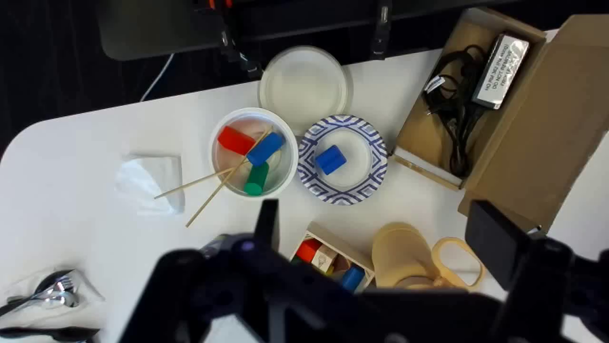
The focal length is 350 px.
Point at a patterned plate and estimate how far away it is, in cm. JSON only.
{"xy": [343, 187], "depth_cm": 62.4}
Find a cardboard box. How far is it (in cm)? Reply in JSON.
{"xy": [535, 138], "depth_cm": 48.8}
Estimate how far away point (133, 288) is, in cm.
70.9
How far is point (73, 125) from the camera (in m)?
0.67
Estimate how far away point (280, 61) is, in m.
0.61
